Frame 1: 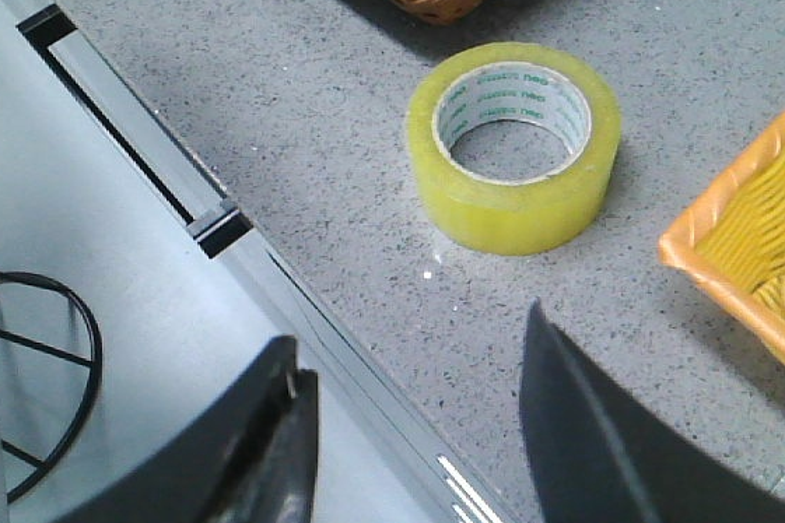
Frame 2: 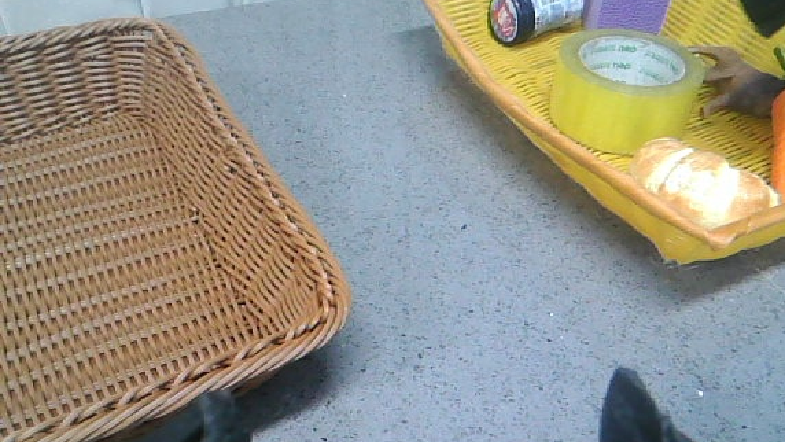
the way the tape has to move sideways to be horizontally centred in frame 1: left.
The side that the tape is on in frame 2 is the right.
